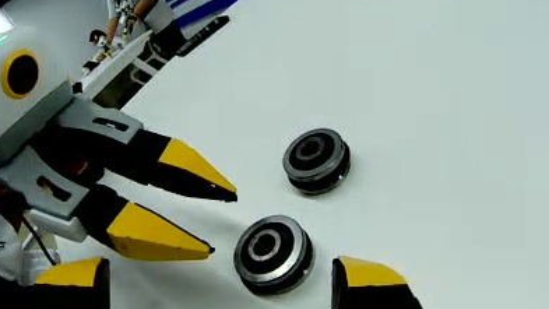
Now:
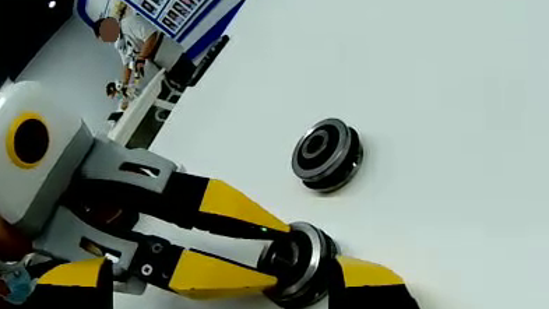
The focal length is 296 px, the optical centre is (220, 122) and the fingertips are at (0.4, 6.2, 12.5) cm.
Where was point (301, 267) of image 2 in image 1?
[279, 258]
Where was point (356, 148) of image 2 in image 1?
[347, 161]
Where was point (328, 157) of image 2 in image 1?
[321, 164]
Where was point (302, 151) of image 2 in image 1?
[296, 152]
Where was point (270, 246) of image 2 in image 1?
[252, 231]
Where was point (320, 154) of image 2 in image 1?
[313, 159]
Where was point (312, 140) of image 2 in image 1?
[307, 144]
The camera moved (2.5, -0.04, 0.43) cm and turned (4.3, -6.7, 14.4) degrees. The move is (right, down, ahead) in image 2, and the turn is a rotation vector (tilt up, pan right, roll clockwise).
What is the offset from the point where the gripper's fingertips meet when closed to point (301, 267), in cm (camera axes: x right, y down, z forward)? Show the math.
In image 1: (279, 258)
Lens distortion: noticeable, but triangulation still works here
Corrected for the turn = (279, 258) rotated by (-4.3, 6.7, -14.4) degrees = (357, 266)
Shift in x = 357 − 301 = 56 px
Pixels from centre = 357 − 220 = 137 px
Depth = (focal length × move right − pixels from centre × move ahead) / shift = (296 × 2.5 − 137 × 0.43) / 56 = (740 − 58.91) / 56 = 681.09 / 56 = 12.2 cm
Right of the camera ≈ 3.7 cm
Down from the camera ≈ 6.7 cm
Offset = (right, down, depth) − fingertips = (3.7, 6.7, 12.2) − (0.4, 6.2, 12.5) = (3.3, 0.5, -0.3) cm
Between the fingers? maybe
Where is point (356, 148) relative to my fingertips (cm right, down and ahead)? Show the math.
In image 1: (347, 161)
Lens distortion: noticeable, but triangulation still works here
Corrected for the turn = (347, 161) rotated by (-4.3, 6.7, -14.4) degrees = (401, 147)
Shift in x = 401 − 356 = 45 px
Pixels from centre = 401 − 220 = 181 px
Depth = (focal length × move right − pixels from centre × move ahead) / shift = (296 × 2.5 − 181 × 0.43) / 45 = (740 − 77.83) / 45 = 662.17 / 45 = 14.7 cm
Right of the camera ≈ 7.3 cm
Down from the camera ≈ 1.4 cm
Offset = (right, down, depth) − fingertips = (7.3, 1.4, 14.7) − (0.4, 6.2, 12.5) = (6.9, -4.8, 2.2) cm
Between the fingers? no
